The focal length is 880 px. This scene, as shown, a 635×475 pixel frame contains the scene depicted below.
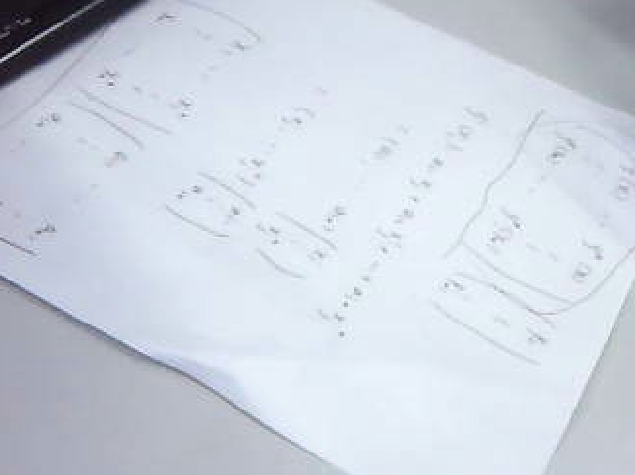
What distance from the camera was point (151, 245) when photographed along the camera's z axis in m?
0.362

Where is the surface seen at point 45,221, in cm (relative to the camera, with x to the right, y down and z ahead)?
(-10.5, -0.7, 36.8)

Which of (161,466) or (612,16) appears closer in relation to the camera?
(161,466)

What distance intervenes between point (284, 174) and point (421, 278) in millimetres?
75

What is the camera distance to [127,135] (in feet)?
1.286

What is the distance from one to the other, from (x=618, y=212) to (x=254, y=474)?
182 mm

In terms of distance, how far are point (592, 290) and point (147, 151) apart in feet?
0.637

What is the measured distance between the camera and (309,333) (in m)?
0.340

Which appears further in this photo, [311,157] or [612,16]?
[612,16]

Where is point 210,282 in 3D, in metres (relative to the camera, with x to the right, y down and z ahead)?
(-0.041, 0.017, 0.352)

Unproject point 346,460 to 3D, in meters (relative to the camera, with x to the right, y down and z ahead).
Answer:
(0.011, 0.077, 0.313)

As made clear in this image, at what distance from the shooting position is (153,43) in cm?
42.1

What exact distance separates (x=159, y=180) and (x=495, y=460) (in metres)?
0.176

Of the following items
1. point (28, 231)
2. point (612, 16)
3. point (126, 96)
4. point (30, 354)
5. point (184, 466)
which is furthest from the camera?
point (612, 16)

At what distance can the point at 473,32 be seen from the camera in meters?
0.427

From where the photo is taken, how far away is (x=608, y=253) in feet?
1.168

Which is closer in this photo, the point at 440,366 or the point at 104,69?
the point at 440,366

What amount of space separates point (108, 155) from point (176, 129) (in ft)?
0.097

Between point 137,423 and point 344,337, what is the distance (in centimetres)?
7.7

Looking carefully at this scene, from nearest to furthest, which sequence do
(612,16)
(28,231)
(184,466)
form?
1. (184,466)
2. (28,231)
3. (612,16)

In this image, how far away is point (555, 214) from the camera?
0.367m

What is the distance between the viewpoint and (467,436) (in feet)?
1.038

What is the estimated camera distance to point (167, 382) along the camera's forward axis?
1.087 feet
